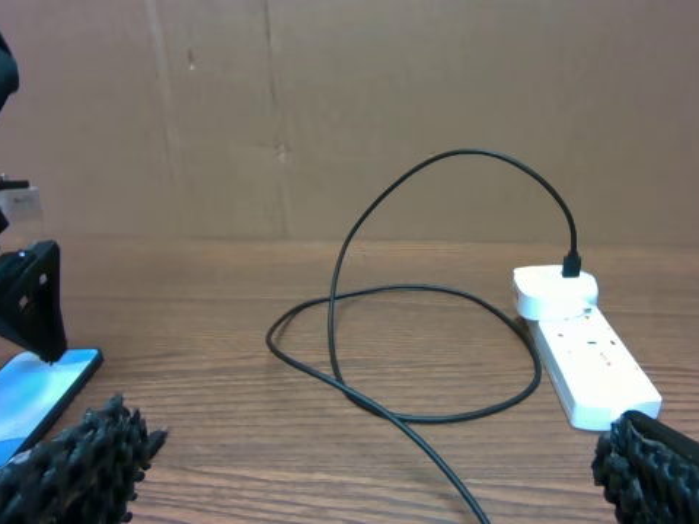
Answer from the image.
- the phone forward distance from tips along the approach axis: 0.190 meters
- the phone horizontal offset from tool tip: 0.279 meters to the left
